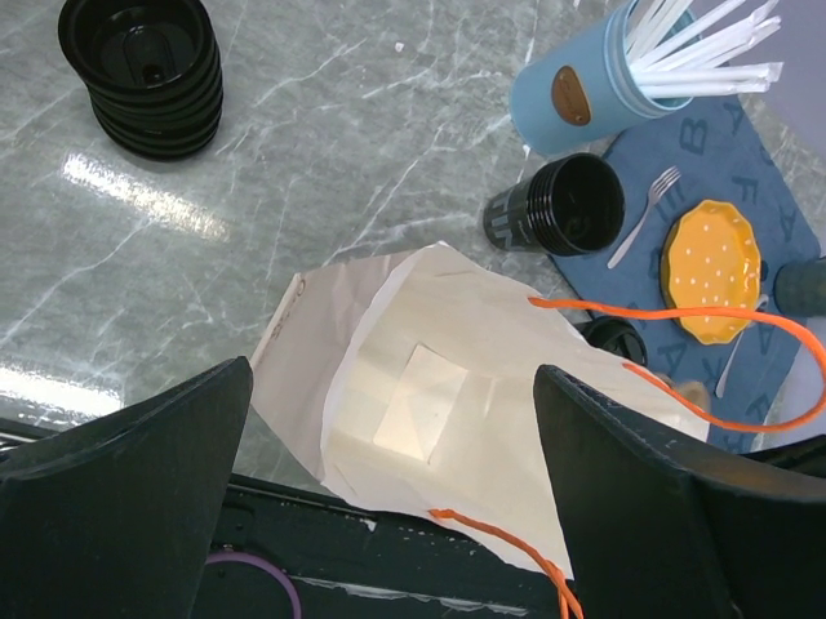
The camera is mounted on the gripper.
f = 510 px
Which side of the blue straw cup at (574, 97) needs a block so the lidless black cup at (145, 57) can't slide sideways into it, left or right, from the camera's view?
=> left
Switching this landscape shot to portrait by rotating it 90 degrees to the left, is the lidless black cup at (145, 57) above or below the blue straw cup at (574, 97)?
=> below
